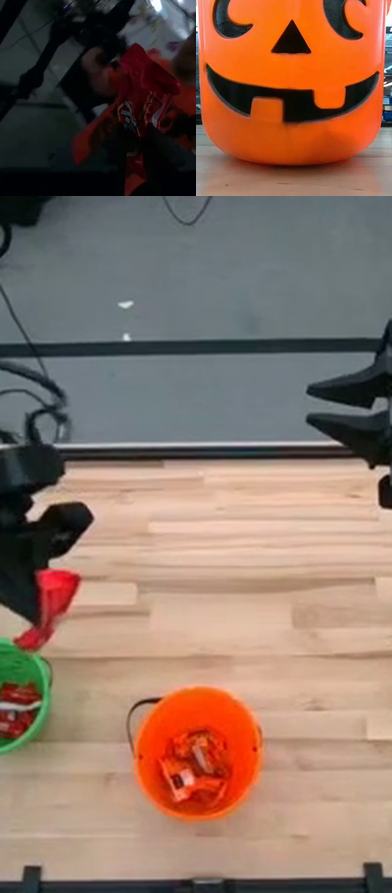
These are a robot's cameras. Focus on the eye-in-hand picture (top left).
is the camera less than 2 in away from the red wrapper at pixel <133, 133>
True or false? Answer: False
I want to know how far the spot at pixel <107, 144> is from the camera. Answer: 7.2 cm or so.
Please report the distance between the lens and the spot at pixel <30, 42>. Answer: That's 324.2 cm.
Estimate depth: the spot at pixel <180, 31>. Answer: It's about 244.3 cm away.
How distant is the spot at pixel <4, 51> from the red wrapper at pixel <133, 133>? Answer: Around 281.5 cm.
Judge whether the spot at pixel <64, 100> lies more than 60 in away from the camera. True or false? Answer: True
